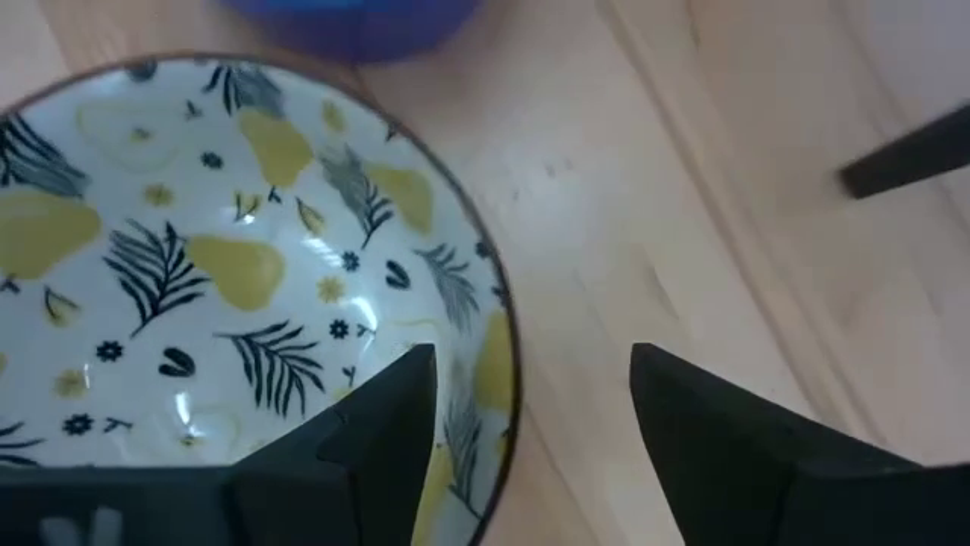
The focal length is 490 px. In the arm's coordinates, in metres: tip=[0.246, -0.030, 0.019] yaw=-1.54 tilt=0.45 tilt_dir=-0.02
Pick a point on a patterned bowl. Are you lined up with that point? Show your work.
Patterned bowl: at (244, 240)
Where the gripper would land: (521, 349)
Offset right in the image ≈ -0.072 m
Offset up in the image ≈ 0.029 m
Image right, in the arm's axes = (cos(yaw), sin(yaw)) = (cos(-1.54), sin(-1.54)) = (0.031, -1.000)
Image up, in the arm's axes = (-sin(yaw), cos(yaw)) = (1.000, 0.031)
Move = offset right × image right + offset up × image up = -0.072 × (0.031, -1.000) + 0.029 × (1.000, 0.031) = (0.027, 0.073) m
New position = tip + move = (0.246, -0.030) + (0.027, 0.073) = (0.273, 0.043) m
Distance to move = √(0.027² + 0.073²) = 0.078 m
Lined up (within 0.02 m)? 0.078 ≥ 0.02, so no
